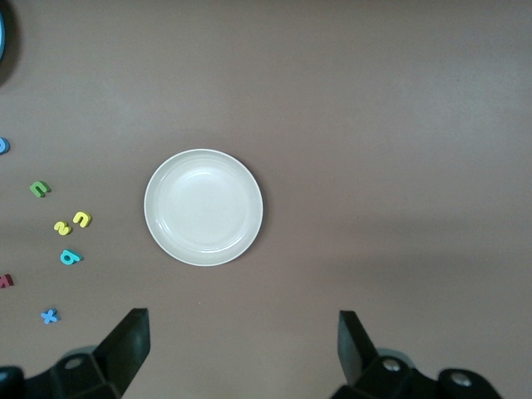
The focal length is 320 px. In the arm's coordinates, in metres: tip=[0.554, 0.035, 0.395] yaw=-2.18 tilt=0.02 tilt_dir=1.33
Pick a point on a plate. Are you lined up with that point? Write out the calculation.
Plate: pixel (202, 199)
Spot straight below the gripper: (263, 209)
Gap right in the picture ~ -0.105 m
Gap up in the picture ~ 0.017 m
Picture right, in the arm's axes = (cos(yaw), sin(yaw)) = (cos(-2.18), sin(-2.18)) = (-0.572, -0.820)
Picture up, in the arm's axes = (-sin(yaw), cos(yaw)) = (0.820, -0.572)
Move = gap right * picture right + gap up * picture up = -0.105 * (-0.572, -0.820) + 0.017 * (0.820, -0.572) = (0.074, 0.076) m
New position = tip + move = (0.554, 0.035) + (0.074, 0.076) = (0.628, 0.111) m
Distance to move = sqrt(0.074**2 + 0.076**2) = 0.106 m
Lined up (within 0.02 m)? 0.106 >= 0.02, so no
